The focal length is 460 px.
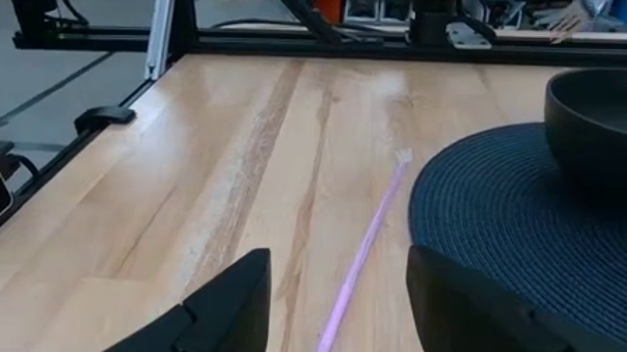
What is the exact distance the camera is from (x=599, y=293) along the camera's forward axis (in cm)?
28.2

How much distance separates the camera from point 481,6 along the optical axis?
206.9 cm

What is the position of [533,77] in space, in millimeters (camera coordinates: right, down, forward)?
(281, -126, 595)

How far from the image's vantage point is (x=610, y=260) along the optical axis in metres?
0.31

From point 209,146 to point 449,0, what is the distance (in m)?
0.40

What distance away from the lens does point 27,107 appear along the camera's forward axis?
2.42 metres

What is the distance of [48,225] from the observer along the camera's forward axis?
1.094 ft

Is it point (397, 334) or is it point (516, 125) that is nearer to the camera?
point (397, 334)

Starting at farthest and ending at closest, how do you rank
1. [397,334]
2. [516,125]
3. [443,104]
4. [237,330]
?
1. [443,104]
2. [516,125]
3. [397,334]
4. [237,330]

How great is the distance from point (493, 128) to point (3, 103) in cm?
283.1

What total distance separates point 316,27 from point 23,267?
48.4 cm

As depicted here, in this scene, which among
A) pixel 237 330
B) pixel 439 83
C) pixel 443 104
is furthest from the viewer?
pixel 439 83

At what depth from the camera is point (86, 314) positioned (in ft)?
0.86

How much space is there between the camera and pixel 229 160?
1.368 ft

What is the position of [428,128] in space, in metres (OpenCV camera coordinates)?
(0.118, -0.049, 0.475)

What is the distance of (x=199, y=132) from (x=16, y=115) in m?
2.41

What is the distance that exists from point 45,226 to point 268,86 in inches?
12.47

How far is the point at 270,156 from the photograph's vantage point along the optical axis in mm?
423

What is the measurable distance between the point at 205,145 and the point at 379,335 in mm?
262

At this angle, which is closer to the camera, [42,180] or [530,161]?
[42,180]

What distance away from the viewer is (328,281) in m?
0.29

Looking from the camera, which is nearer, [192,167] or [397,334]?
[397,334]

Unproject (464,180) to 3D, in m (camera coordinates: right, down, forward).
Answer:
(0.127, 0.004, 0.387)
